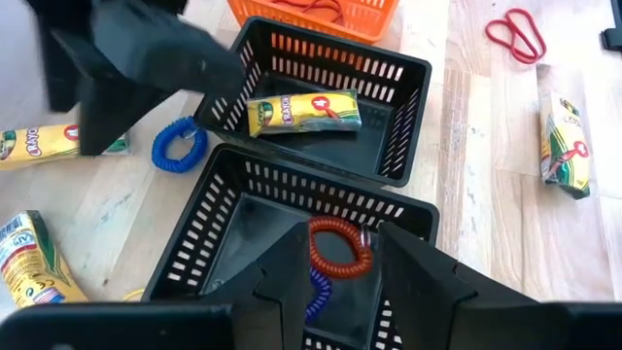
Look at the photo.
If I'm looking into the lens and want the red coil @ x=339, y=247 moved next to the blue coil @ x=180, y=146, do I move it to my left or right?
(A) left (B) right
(B)
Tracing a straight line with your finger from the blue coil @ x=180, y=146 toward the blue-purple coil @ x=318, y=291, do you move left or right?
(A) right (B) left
(A)
